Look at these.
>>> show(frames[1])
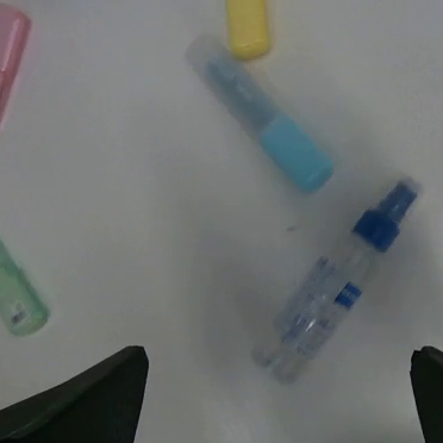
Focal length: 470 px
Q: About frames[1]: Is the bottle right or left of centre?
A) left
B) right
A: B) right
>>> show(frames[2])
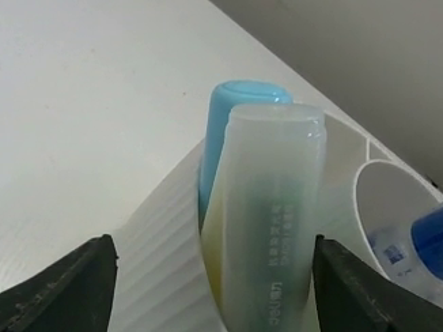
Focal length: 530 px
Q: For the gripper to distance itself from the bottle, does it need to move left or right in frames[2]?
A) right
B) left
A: B) left
